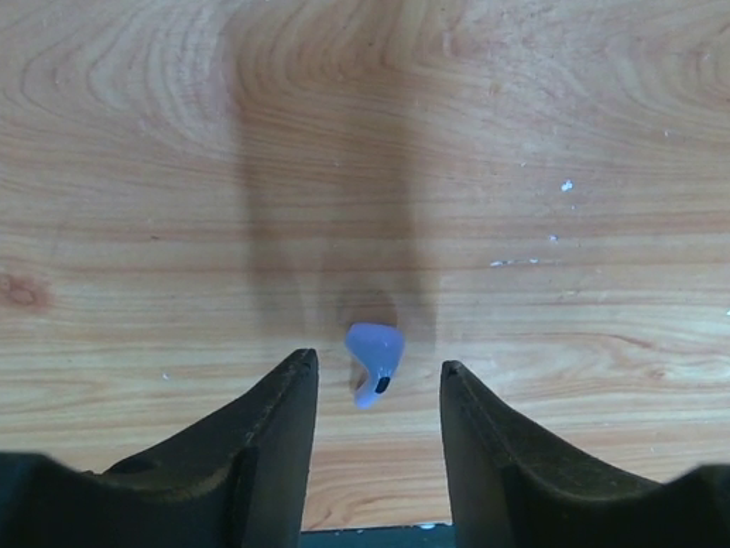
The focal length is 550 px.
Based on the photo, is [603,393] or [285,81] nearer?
[285,81]

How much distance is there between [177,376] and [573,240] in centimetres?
11.9

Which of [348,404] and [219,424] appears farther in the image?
[348,404]

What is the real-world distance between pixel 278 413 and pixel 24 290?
89 mm

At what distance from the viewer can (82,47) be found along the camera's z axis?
11.5 centimetres

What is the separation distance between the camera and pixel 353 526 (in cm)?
20.7

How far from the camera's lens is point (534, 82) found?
0.121 m

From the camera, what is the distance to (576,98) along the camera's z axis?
0.123 meters

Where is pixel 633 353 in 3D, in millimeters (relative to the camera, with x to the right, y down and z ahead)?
(82, 24, 165)

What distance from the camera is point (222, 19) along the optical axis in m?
0.113

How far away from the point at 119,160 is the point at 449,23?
0.079 m

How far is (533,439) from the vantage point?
0.088m

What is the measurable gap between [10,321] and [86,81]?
0.073 m

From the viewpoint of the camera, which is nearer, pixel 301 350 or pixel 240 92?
pixel 240 92

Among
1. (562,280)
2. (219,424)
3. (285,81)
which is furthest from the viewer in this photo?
(562,280)

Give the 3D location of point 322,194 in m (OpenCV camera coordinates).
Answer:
(-0.010, -0.019, 0.134)

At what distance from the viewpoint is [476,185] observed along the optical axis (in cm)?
13.4

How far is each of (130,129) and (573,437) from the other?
163 mm

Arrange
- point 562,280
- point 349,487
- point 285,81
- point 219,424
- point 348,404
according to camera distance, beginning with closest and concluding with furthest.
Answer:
point 219,424 → point 285,81 → point 562,280 → point 348,404 → point 349,487

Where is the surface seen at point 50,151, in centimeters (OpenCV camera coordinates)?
(-7.1, -2.7, 12.6)

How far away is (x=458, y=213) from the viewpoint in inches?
5.42

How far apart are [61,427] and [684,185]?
7.59 inches

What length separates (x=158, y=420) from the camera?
17.3cm
